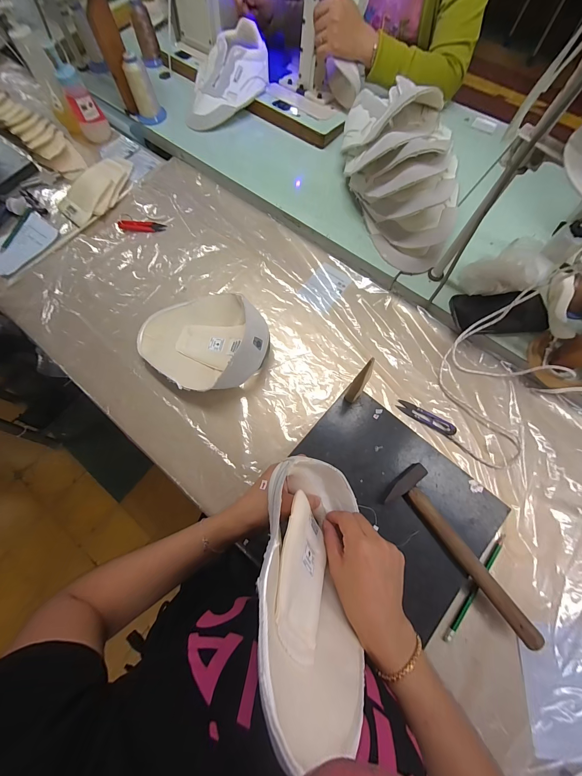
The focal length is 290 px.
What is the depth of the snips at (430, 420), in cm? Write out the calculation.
Opposite edges: (397, 403), (456, 433)
Physical span ≈ 11.2 cm
Apparent span = √((456 − 397)² + (433 − 403)²) = 66 px
Distance = focal length × physical span / apparent span = 290 × 11.2 / 66 = 49.2 cm
